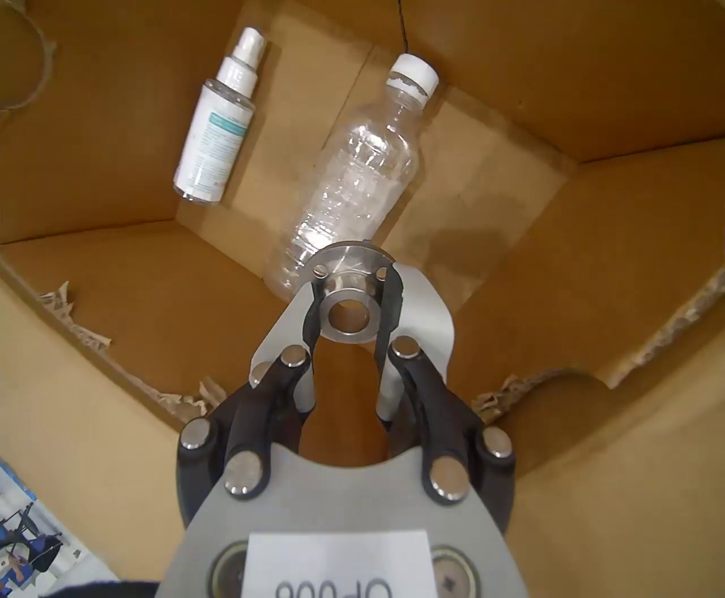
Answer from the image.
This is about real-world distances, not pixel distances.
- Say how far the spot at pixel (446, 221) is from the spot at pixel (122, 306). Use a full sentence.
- The Euclidean distance from the spot at pixel (446, 221) to the spot at pixel (122, 306) measures 231 mm.
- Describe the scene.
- A two-fingered gripper holds a round metal part with a hole in it above an open cardboard box. Inside the box are a clear plastic bottle and a small spray bottle. The box's edges are torn in places.
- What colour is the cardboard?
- Brown
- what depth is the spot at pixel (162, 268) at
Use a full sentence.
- From where the picture was taken, the spot at pixel (162, 268) is about 212 mm away.
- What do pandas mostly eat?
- Bamboo
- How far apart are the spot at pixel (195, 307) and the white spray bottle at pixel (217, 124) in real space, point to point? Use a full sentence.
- distance from the spot at pixel (195, 307) to the white spray bottle at pixel (217, 124) is roughly 140 mm
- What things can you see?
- I can see a gripper, a round metal part, a clear plastic bottle, a small spray bottle and a cardboard box.
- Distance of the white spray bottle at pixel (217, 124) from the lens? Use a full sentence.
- From where the picture was taken, the white spray bottle at pixel (217, 124) is about 202 mm away.
